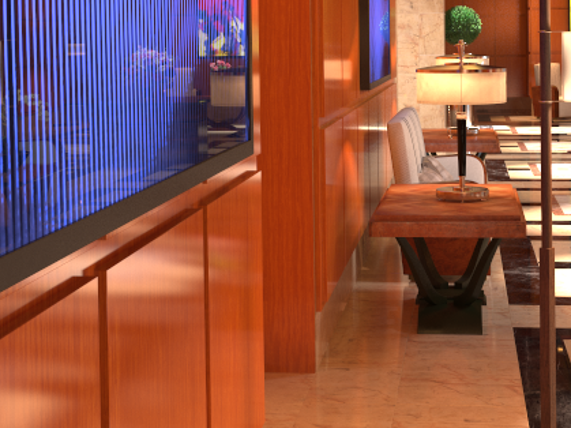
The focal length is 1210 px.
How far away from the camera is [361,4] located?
684 cm

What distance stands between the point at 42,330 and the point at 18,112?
1.28 ft

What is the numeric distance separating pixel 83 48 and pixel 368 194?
5832 millimetres

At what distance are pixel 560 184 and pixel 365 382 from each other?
6.97m

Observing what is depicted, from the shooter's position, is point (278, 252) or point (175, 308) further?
point (278, 252)

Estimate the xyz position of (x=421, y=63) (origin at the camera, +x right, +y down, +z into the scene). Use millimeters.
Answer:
(1957, -2158, 17177)

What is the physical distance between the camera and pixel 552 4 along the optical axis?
840 inches

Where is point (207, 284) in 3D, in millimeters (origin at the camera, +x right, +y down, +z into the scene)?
(-181, 162, 2871)

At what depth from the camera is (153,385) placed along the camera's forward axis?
238 cm

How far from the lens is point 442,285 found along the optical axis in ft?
21.1

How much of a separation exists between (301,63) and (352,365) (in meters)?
1.34

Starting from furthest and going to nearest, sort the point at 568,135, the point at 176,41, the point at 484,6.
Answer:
the point at 484,6
the point at 568,135
the point at 176,41

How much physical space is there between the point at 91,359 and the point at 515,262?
235 inches

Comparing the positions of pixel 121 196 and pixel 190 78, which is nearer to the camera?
pixel 121 196

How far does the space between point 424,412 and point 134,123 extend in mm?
2931

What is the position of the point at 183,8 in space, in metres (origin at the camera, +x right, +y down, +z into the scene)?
(-0.20, -0.40, 2.35)

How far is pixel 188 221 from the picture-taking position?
2656mm

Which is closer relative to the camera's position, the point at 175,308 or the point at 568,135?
the point at 175,308

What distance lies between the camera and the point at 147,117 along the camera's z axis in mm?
2105

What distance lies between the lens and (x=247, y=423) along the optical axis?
11.1 feet

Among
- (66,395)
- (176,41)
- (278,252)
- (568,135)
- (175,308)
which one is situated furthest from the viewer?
(568,135)

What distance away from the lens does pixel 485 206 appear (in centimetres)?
587

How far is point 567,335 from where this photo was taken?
581 centimetres
